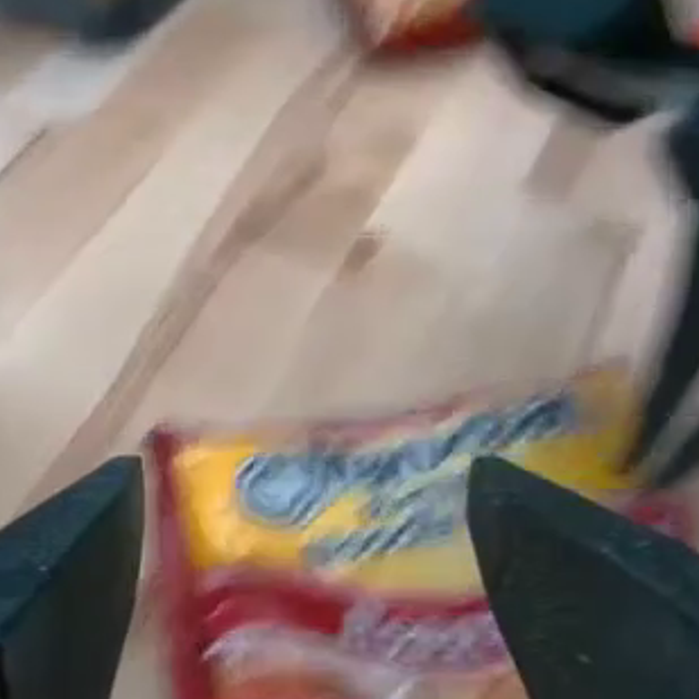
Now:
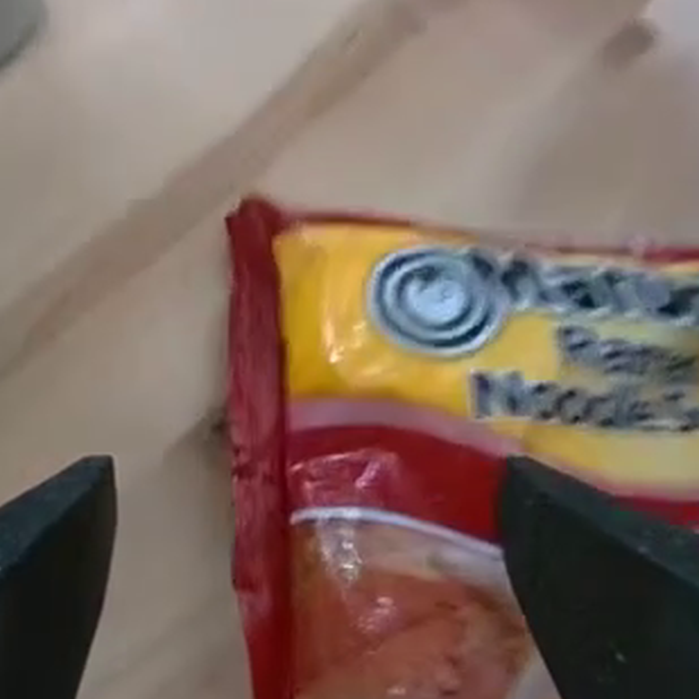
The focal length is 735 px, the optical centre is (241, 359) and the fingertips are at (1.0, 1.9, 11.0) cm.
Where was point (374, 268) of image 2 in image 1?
[236, 472]
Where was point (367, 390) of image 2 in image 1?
[241, 559]
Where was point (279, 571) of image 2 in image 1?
[203, 689]
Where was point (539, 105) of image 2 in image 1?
[308, 315]
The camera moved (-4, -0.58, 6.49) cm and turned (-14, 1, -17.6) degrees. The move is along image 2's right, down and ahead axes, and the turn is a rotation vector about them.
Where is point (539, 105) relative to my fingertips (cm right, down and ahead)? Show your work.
In image 1: (308, 315)
Lens distortion: small
Without the rotation = (308, 315) rotated by (14, -1, 17.6) degrees = (337, 153)
Disparity in x = 337 - 539 = -202 px
Pixels from centre = 337 - 241 = 96 px
Depth = (focal length × move right - pixels from centre × move ahead) / disparity = (735 × (-4) - 96 × 6.49) / (-202) = (-2940 - 623.04) / (-202) = -3563.04 / (-202) = 17.6 cm
Right of the camera = (x - centre x) × depth / focal length = (539 - 241) × 17.6 / 735 = 7.1 cm
Down from the camera = (y - centre y) × depth / focal length = (105 - 359) × 17.6 / 735 = -6.1 cm
From the fingertips = (right, down, depth) - fingertips = (7.1, -6.1, 17.6) - (1.0, 1.9, 11.0) = (6.1, -8.0, 6.6) cm
Between the fingers? no
